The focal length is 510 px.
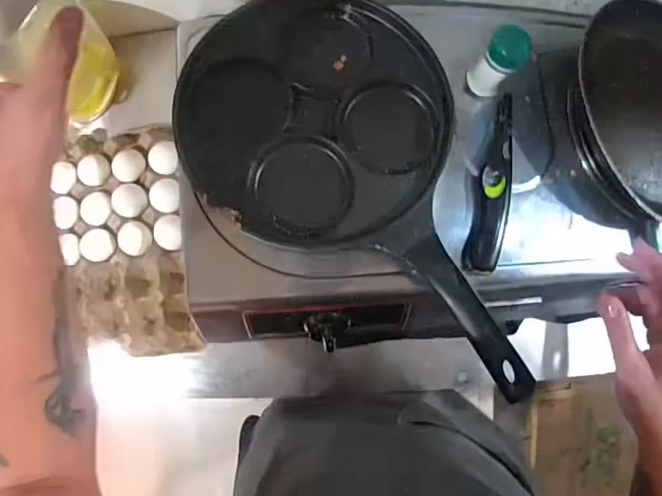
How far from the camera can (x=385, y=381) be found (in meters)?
0.68

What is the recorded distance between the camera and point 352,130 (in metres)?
0.48

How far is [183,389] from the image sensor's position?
4.280ft

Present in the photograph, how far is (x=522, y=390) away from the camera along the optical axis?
1.396ft

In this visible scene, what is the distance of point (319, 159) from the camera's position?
0.48 meters

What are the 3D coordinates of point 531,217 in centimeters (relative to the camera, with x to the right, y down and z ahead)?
(21.9, -3.5, 52.1)

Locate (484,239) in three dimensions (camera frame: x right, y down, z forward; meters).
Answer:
(0.158, -0.010, 0.505)

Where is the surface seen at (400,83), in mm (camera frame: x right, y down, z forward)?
(72, -168, 491)

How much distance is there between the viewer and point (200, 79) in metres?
0.47

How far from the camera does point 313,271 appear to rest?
0.48 metres

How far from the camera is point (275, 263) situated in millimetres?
482

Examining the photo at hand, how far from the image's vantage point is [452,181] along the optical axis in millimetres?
523
